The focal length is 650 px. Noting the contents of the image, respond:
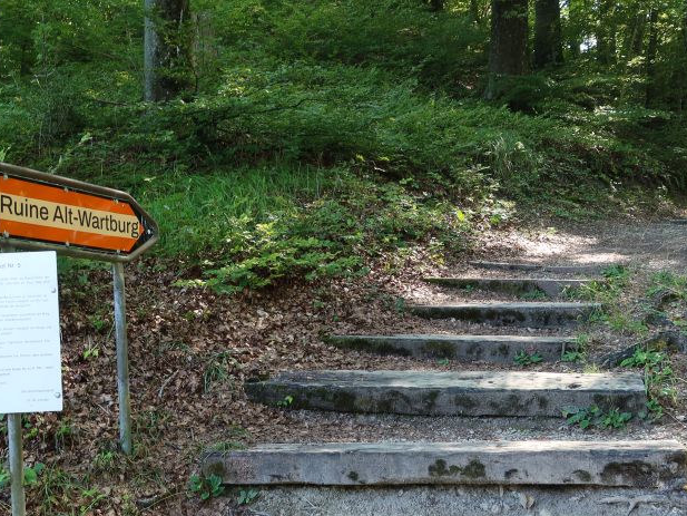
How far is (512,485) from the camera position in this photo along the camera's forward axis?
10.6 feet

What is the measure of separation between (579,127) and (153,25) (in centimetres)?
767

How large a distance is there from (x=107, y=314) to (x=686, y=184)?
12712mm

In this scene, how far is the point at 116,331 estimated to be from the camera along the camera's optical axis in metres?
3.47

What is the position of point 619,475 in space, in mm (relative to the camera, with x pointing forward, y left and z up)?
(3105, -1387, -1091)

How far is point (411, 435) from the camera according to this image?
153 inches

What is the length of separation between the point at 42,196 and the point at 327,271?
2.91 metres

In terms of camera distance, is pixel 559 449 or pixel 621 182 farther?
pixel 621 182

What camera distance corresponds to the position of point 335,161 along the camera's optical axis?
768cm

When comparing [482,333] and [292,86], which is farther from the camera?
[292,86]

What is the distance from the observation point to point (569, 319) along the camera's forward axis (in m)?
5.29

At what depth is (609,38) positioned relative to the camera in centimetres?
1400

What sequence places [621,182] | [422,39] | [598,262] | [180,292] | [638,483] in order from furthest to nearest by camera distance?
[422,39], [621,182], [598,262], [180,292], [638,483]

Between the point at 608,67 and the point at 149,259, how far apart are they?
1100cm

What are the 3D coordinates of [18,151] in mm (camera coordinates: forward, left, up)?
(6964, 3267, 1067)

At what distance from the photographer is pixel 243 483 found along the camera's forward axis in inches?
141

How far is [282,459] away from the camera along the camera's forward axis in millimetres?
3536

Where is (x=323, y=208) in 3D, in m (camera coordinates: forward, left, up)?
(6.41, 0.18, 0.47)

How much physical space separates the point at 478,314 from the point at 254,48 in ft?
23.7

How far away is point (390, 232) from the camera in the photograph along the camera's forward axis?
266 inches

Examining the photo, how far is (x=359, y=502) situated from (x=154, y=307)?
2046 millimetres

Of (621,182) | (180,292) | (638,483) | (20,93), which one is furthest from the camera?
(621,182)
